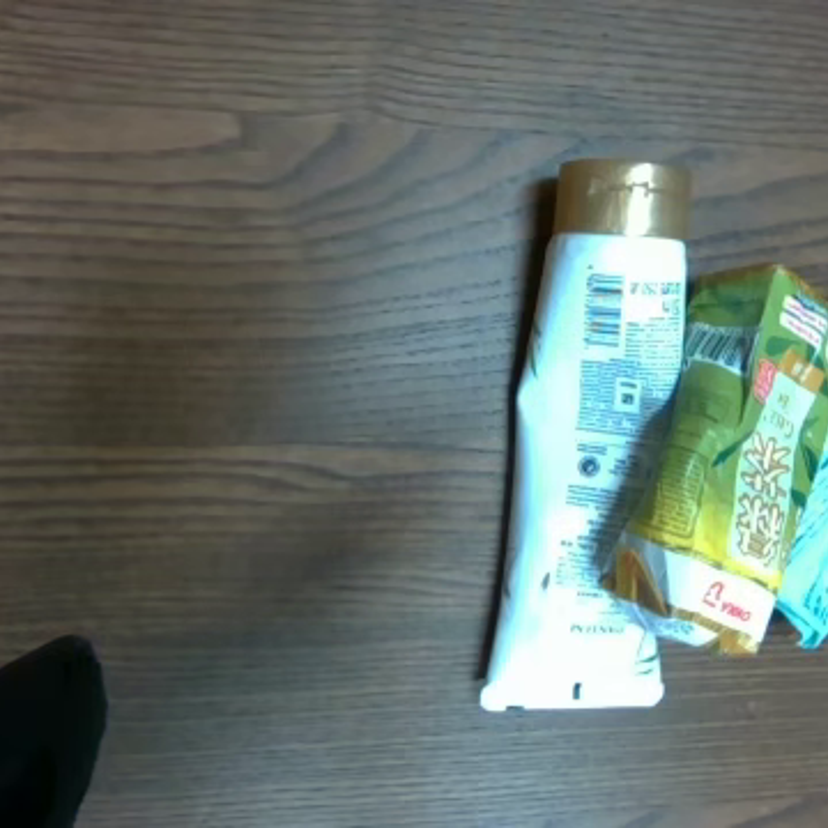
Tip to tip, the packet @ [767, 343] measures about 5.2 inches.
